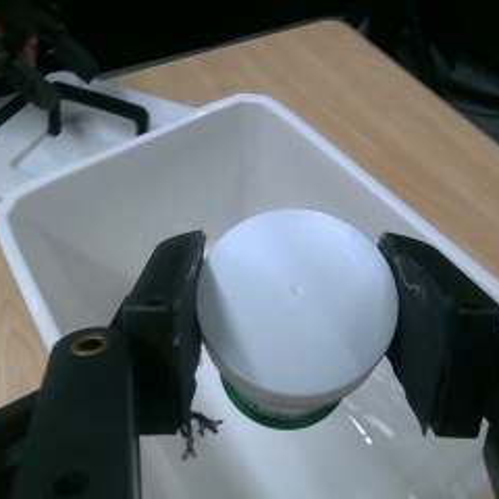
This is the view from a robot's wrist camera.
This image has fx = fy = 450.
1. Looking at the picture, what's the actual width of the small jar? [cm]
4.0
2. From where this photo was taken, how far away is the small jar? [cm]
8.8
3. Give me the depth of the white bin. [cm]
27.1
